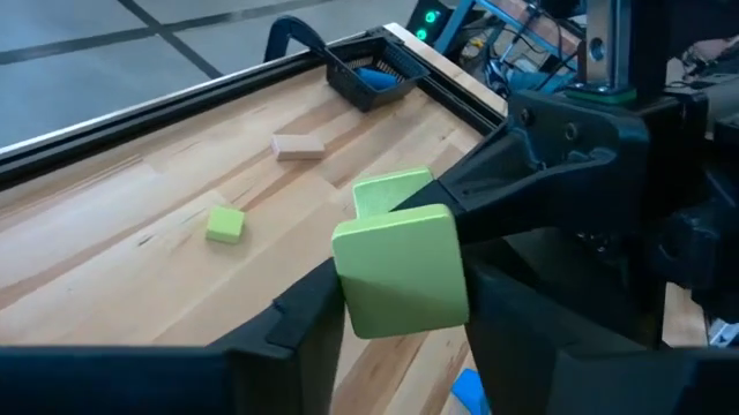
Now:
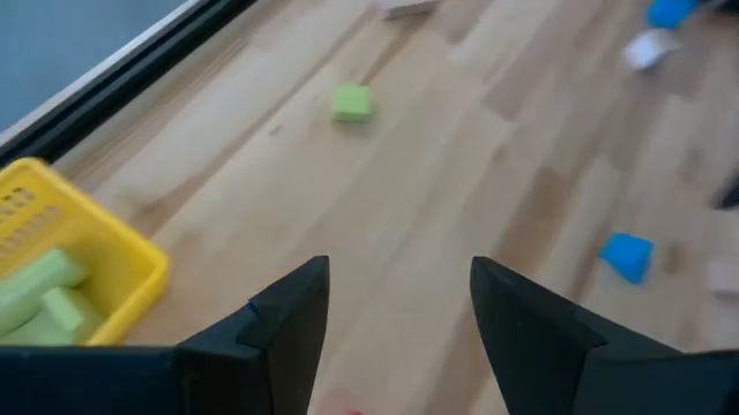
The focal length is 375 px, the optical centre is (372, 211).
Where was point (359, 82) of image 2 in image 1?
[239, 208]
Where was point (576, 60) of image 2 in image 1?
hidden
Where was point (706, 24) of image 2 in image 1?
hidden
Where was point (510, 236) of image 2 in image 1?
[363, 364]
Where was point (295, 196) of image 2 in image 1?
[144, 307]
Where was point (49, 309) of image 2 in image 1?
out of view
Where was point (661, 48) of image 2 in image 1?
hidden
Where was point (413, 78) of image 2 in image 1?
[293, 211]
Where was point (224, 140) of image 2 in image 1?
[84, 243]
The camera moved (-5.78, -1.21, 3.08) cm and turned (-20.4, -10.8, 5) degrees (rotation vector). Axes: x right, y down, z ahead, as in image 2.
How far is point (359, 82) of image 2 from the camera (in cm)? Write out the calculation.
Match in image 1: (239, 208)
Lens distortion: small
Without the rotation = (239, 208) rotated by (20.4, 10.8, -5) degrees = (304, 81)
Disparity in x = 304 - 359 = -55 px
Pixels from centre = 304 - 372 = -68 px
Depth = (focal length · move right - pixels from centre · move ahead) / disparity = (375 · (-5.78) - (-68) · 3.08) / (-55) = (-2167.5 - (-209.44)) / (-55) = -1958.06 / (-55) = 35.6 cm
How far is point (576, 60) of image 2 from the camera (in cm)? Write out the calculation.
Match in image 1: hidden, so can't triangulate
Depth ≈ 42.1 cm
